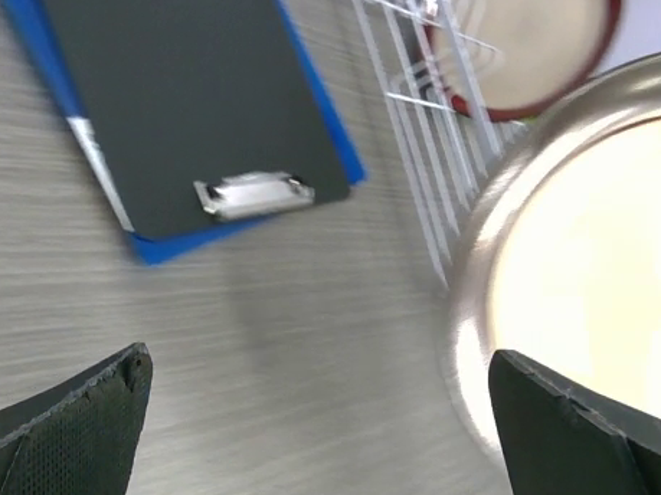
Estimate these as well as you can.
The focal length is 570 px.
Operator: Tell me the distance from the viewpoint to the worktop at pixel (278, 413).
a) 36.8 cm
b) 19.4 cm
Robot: a
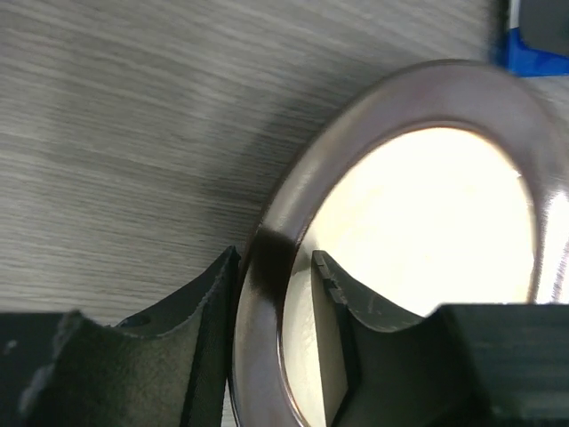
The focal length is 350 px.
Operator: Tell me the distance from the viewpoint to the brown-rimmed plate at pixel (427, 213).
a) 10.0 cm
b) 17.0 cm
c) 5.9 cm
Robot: b
